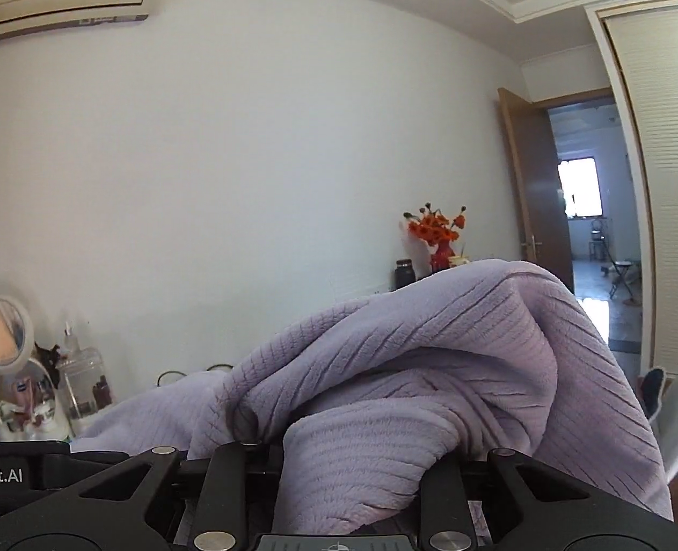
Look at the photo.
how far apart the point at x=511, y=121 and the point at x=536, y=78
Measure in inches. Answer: ~27.8in
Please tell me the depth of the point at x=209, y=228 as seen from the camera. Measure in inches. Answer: Roughly 53.6in.
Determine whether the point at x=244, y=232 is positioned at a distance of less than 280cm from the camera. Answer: yes
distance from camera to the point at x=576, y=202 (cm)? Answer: 327.9cm from the camera.
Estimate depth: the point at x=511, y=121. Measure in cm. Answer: Depth: 264.5cm.
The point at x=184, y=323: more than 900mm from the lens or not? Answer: yes
